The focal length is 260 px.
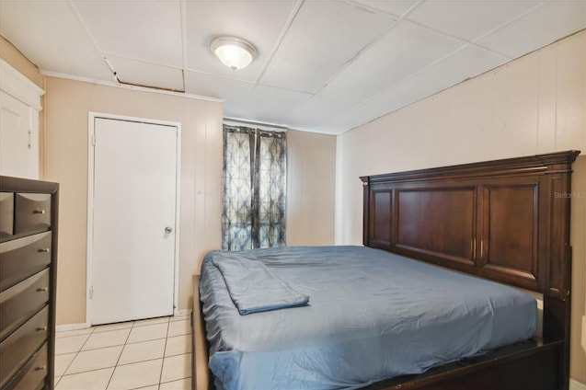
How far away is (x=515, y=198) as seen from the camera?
1.89 meters

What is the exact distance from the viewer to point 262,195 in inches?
149

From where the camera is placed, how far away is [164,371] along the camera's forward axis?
194cm

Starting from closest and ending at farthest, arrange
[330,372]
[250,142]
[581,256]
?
[330,372]
[581,256]
[250,142]

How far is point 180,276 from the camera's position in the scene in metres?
2.84

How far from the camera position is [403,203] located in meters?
2.87

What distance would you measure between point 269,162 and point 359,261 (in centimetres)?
203

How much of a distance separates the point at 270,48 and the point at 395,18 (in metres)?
0.88

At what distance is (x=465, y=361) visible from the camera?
1388 mm

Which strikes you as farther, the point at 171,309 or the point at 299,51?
the point at 171,309

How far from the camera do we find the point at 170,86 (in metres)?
2.70

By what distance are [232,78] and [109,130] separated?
137cm

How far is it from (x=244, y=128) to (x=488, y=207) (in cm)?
299

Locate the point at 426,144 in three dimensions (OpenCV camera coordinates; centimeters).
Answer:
(141, -53, 271)

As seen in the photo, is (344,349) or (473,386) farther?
(473,386)

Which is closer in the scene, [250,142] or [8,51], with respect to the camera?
[8,51]

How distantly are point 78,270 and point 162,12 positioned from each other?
8.09ft

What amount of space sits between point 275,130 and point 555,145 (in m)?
3.04

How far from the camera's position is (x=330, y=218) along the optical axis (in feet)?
14.1

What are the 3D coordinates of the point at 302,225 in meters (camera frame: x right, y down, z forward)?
(0.15, 0.49, 4.11)

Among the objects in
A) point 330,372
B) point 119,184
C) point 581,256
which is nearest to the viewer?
point 330,372

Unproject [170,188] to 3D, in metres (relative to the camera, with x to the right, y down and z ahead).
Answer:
(-1.34, -0.08, 2.80)

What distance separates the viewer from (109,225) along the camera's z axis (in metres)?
2.60
